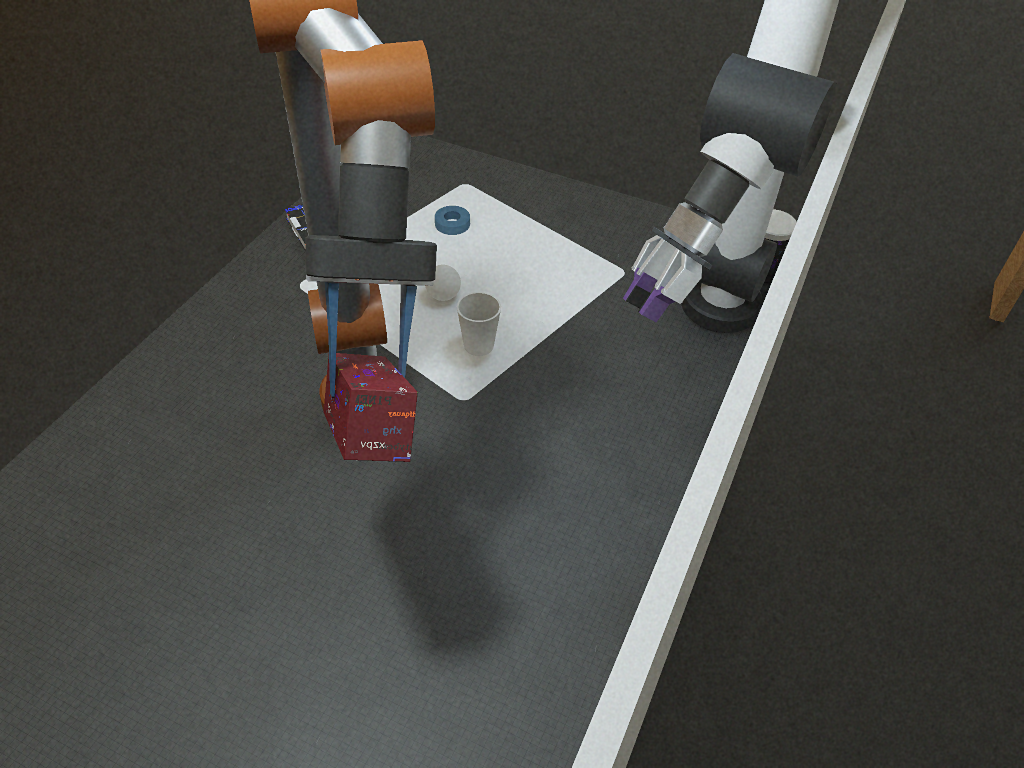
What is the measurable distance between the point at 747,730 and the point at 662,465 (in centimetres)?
78.5

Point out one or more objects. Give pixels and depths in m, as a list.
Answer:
- ball (445,283): 1.503 m
- box (370,409): 0.838 m

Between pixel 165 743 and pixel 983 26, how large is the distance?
4.419 meters

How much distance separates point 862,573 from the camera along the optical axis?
2033 millimetres

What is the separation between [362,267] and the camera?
0.871 metres

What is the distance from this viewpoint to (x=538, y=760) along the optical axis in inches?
40.05

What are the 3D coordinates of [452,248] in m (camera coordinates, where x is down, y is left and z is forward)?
(-0.255, 0.112, 1.648)

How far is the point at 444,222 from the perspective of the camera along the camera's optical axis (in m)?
1.670

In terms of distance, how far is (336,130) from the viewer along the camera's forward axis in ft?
2.750

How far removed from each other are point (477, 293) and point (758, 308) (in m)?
0.488

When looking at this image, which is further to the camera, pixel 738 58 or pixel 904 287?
pixel 904 287

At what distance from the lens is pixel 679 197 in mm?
3020

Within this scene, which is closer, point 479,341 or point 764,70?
point 764,70

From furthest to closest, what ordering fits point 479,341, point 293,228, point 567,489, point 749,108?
1. point 293,228
2. point 479,341
3. point 567,489
4. point 749,108

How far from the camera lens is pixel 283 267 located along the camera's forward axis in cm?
159.6

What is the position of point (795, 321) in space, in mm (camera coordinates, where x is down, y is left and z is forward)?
(-186, -845, 2611)

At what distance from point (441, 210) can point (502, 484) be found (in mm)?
647

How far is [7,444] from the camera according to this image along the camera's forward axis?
221.3cm
